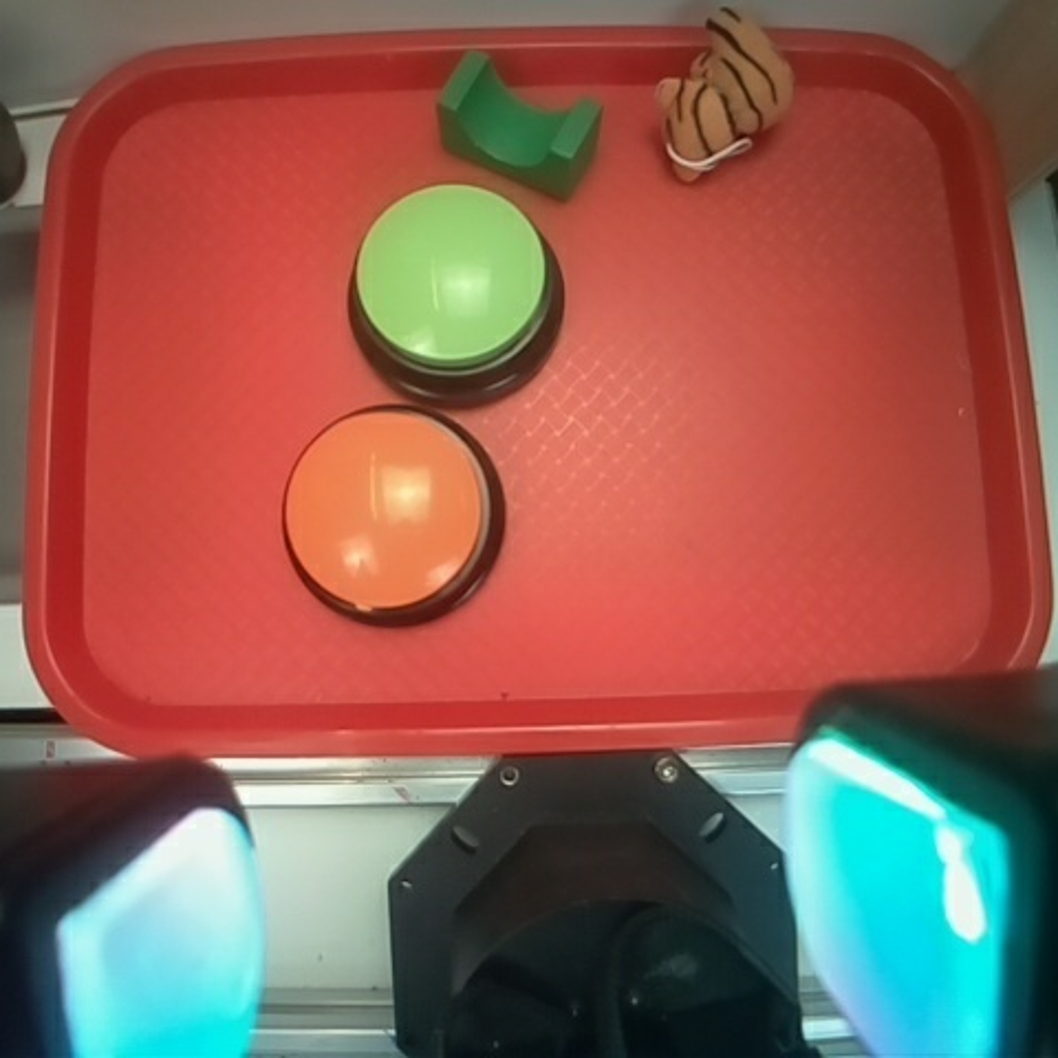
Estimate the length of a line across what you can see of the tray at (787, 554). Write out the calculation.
True size ≈ 40.5 cm
Opposite edges: (34, 401), (1030, 380)
Apparent size = sqrt((1030 - 34)^2 + (401 - 380)^2) = 996 px
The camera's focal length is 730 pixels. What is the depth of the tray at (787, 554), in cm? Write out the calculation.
Depth = focal length * true size / apparent size = 730 * 40.5 / 996 = 29.7 cm
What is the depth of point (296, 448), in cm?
29.3
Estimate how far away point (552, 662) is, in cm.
28.9
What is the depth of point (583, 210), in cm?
30.4
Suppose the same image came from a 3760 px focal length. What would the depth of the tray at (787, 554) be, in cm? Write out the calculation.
Depth = focal length * true size / apparent size = 3760 * 40.5 / 996 = 152.9 cm
